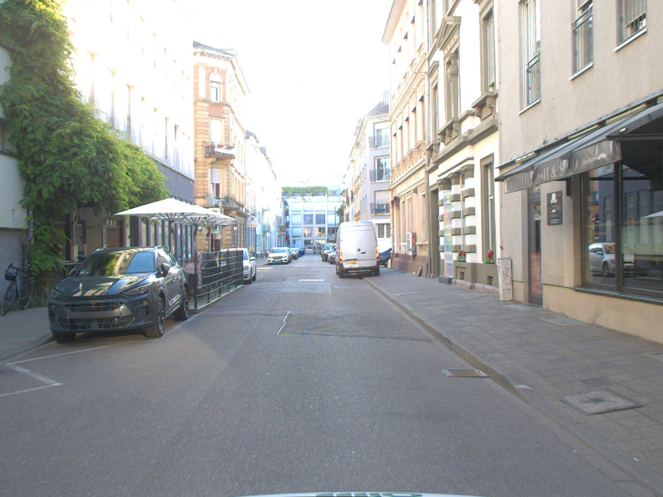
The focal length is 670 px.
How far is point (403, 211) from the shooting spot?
122 feet

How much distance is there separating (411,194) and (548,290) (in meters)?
19.9

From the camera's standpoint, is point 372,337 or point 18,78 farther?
point 18,78

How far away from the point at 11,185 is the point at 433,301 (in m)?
10.8

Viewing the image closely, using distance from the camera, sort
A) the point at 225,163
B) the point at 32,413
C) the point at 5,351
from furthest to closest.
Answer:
the point at 225,163, the point at 5,351, the point at 32,413

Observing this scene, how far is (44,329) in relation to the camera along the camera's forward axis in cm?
1307

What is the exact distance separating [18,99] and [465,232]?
1263 cm

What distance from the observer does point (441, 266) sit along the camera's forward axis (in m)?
24.6

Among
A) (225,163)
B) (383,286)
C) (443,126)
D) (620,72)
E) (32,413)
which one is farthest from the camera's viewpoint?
(225,163)

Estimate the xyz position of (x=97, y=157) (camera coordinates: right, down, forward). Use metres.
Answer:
(-5.76, -2.13, 16.47)

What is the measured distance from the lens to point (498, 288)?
17526 mm

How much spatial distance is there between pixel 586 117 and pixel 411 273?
21.1 metres

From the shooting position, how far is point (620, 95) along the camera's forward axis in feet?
33.3

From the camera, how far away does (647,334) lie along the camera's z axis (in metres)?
9.47

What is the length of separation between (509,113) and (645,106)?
22.9ft

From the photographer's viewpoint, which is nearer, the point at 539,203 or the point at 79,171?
the point at 539,203

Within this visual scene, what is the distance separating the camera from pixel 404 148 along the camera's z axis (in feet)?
118

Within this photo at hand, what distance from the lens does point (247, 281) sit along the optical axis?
91.3 feet

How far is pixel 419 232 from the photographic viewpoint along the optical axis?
101 feet

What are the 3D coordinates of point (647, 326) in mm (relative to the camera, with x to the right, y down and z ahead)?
(4472, 1052, 9472)

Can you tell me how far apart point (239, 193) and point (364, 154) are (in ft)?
40.6

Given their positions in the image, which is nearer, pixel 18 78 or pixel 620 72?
pixel 620 72

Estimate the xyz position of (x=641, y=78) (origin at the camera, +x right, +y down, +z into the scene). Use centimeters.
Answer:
(442, -230, 951)
